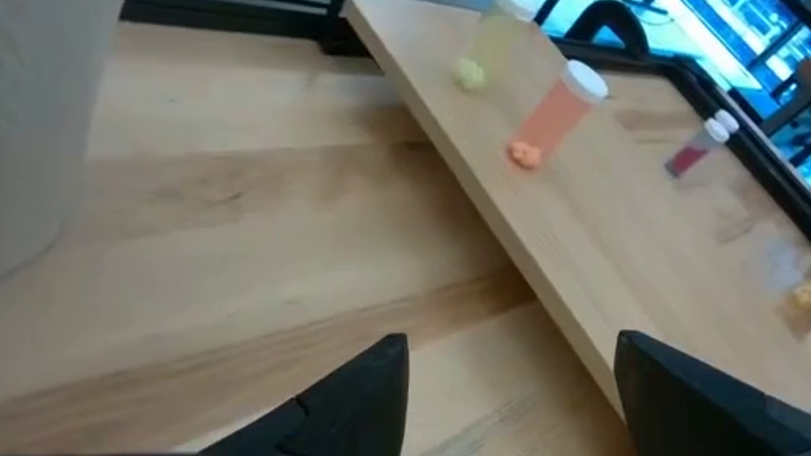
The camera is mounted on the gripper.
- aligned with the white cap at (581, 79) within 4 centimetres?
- no
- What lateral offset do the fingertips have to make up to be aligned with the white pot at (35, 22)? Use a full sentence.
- The side offset from the fingertips to the white pot works out to 11.4 centimetres left.
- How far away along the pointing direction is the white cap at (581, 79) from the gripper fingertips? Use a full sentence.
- Measured along the approach axis, the fingertips are short of the white cap at (581, 79) by 18.3 centimetres.
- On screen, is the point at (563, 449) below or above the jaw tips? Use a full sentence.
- The point at (563, 449) appears below the jaw tips in the 2D image.
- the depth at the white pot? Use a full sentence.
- The distance from the camera to the white pot is 12.2 centimetres.
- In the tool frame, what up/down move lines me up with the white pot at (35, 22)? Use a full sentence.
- The up/down move of the end effector in its own frame that lines it up with the white pot at (35, 22) is 6.9 centimetres up.
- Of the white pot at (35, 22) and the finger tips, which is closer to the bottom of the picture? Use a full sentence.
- The finger tips are closer to the bottom edge than the white pot at (35, 22).
